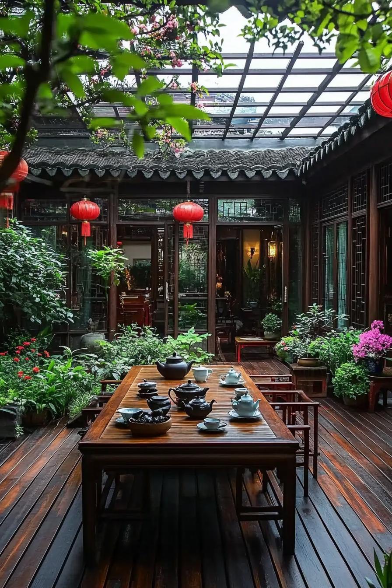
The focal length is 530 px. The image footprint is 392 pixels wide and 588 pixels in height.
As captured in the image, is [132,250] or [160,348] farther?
[132,250]

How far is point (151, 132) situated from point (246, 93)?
735 centimetres

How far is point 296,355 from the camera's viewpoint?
676 cm

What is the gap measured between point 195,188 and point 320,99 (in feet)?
7.41

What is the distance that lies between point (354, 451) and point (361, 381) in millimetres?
1532

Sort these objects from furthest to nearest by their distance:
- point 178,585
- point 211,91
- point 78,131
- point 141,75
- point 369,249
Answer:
1. point 78,131
2. point 211,91
3. point 369,249
4. point 178,585
5. point 141,75

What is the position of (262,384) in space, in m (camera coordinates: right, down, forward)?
(0.52, 0.70, 4.10)

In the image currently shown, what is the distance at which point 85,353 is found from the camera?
24.0 ft

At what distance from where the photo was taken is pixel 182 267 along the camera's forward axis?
8.27 meters

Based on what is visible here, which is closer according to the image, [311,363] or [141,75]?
[141,75]

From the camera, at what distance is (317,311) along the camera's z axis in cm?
777

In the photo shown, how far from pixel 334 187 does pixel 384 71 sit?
384 cm

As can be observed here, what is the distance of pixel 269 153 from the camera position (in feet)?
30.6

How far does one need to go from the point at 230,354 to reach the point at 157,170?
382 centimetres

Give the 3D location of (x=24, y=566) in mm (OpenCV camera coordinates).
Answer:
(-841, 1337, 2588)

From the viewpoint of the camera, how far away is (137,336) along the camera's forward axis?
7.16 metres

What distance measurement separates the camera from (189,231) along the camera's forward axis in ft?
24.8

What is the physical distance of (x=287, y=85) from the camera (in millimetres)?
7332

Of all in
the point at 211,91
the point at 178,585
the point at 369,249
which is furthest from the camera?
the point at 211,91

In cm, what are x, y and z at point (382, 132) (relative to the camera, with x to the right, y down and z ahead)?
(186, -162, 527)

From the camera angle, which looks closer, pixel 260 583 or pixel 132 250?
pixel 260 583

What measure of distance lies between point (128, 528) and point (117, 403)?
0.76 m

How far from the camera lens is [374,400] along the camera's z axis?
5.63m
